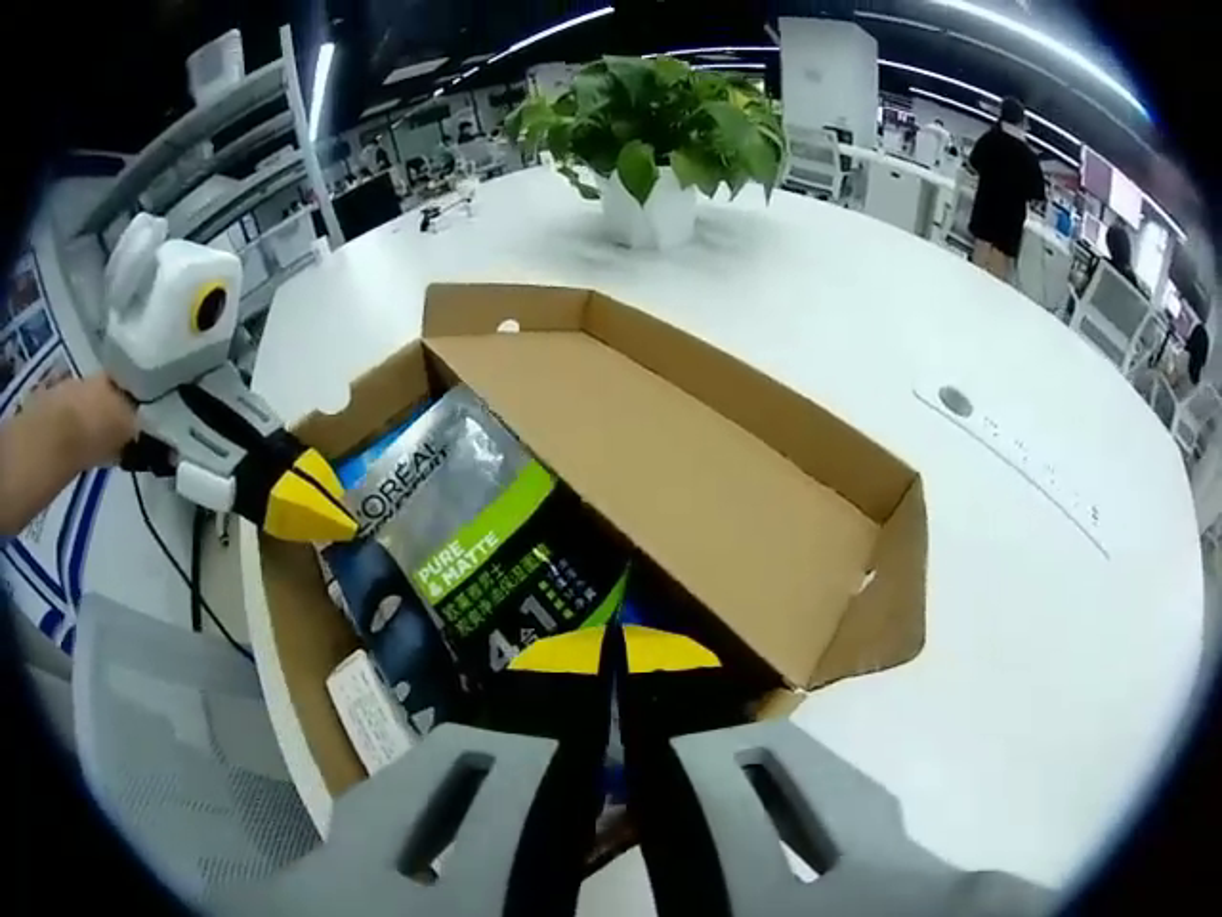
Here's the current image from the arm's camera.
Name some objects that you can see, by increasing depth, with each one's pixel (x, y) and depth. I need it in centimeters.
- small white box: [375, 725]; 11.5 cm
- cardboard box: [802, 539]; 16.7 cm
- green potted plant: [640, 138]; 36.6 cm
- black monitor: [371, 203]; 180.7 cm
- office chair: [816, 167]; 213.3 cm

